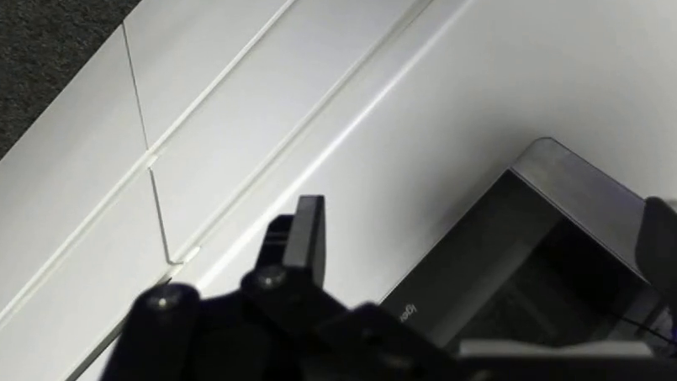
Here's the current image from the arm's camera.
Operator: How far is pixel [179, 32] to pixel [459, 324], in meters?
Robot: 0.619
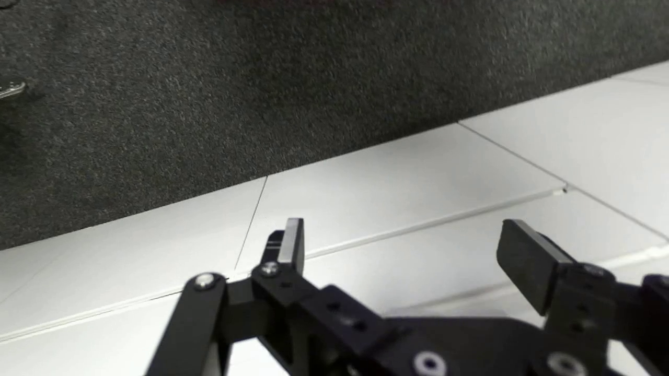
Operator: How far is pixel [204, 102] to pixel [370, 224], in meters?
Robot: 0.724
